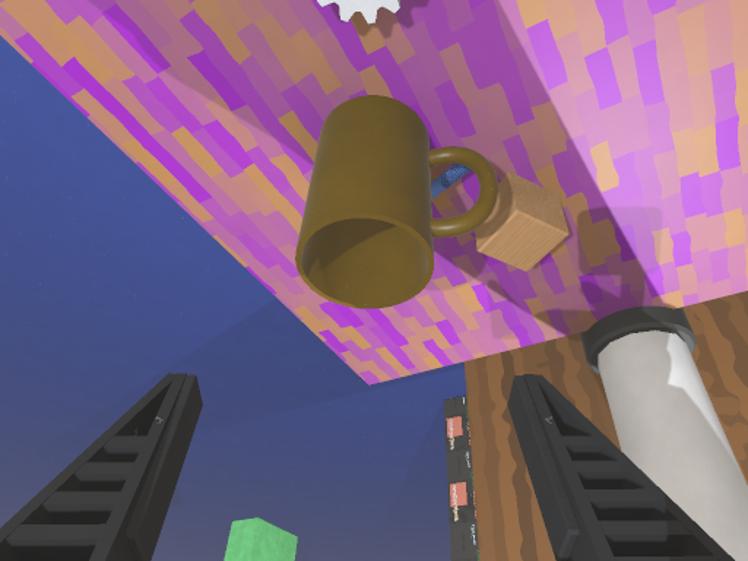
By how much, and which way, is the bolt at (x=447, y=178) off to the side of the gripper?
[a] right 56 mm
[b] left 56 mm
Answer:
a
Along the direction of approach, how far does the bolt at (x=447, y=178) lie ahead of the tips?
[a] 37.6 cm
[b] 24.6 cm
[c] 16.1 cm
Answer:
b
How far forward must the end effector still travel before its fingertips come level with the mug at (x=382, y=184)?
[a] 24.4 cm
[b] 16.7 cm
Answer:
b
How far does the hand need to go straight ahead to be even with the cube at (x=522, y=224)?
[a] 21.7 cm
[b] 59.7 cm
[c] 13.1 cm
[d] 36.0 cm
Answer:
a
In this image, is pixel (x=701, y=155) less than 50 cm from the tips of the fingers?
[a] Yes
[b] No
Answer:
a
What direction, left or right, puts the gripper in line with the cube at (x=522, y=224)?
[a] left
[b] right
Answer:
b
